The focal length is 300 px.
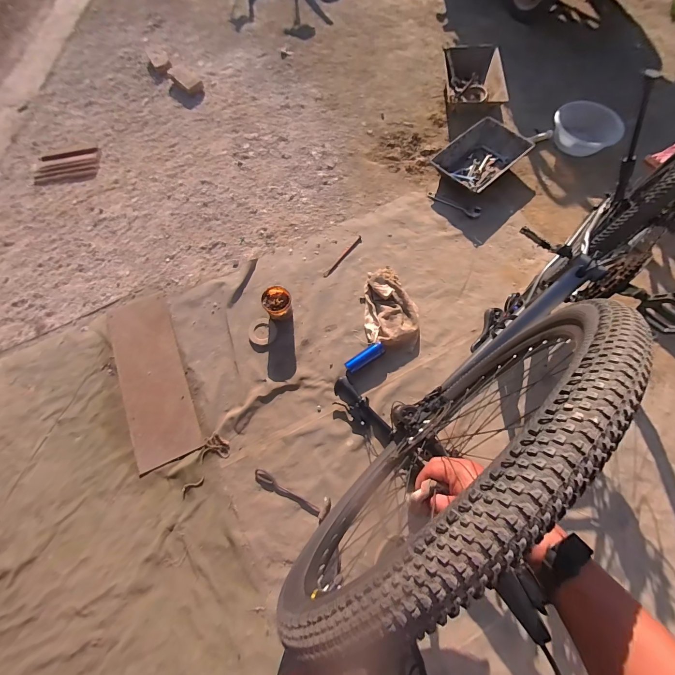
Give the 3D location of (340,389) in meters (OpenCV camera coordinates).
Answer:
(0.013, 0.214, 1.220)

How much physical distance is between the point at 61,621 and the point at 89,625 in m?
0.092

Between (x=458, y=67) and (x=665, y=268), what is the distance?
1595 millimetres

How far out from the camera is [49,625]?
37.97 inches

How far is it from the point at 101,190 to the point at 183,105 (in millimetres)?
719

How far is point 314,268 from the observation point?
4.684 ft

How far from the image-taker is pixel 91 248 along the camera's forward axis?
57.18 inches

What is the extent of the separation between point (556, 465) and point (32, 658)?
1.620 metres

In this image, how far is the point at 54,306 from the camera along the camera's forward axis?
1387 mm

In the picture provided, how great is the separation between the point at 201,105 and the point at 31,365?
166.7cm

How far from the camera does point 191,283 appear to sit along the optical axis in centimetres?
139.0

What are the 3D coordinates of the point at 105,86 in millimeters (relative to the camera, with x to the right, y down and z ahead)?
(-1285, -1389, 1645)

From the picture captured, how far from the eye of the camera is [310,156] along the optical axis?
162.8 cm

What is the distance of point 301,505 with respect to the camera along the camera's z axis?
108.4 cm

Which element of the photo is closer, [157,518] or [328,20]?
[157,518]

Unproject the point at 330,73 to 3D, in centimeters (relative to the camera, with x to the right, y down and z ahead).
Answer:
(-4.0, -161.4, 181.3)

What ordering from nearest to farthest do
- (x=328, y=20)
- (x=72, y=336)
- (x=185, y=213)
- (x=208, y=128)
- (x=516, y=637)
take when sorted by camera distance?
(x=516, y=637)
(x=72, y=336)
(x=185, y=213)
(x=208, y=128)
(x=328, y=20)

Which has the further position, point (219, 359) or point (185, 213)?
point (185, 213)

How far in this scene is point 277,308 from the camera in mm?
1246

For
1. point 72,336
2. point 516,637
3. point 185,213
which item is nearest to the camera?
point 516,637

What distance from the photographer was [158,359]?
1.259 metres

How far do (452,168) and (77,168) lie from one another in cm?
199.4

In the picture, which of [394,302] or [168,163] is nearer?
[394,302]
